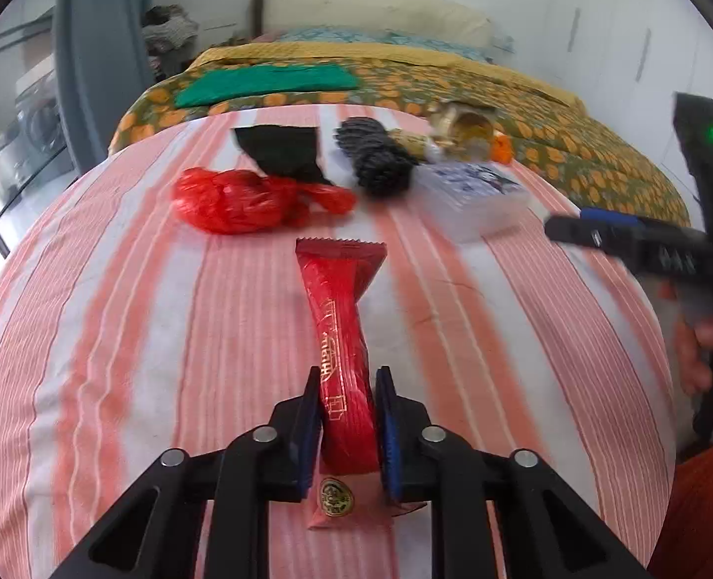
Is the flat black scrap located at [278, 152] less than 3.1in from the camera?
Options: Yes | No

No

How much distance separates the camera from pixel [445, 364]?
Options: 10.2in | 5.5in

5.5in

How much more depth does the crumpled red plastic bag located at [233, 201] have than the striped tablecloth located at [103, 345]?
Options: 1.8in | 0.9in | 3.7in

1.8in

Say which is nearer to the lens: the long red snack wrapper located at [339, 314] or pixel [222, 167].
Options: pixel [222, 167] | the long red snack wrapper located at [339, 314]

the long red snack wrapper located at [339, 314]

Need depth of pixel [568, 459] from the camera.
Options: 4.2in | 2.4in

4.2in

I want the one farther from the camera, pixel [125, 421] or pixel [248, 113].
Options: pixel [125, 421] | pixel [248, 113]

pixel [248, 113]

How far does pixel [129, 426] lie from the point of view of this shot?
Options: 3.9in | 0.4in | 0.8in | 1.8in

3.9in

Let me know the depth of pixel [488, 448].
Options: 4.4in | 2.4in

4.4in

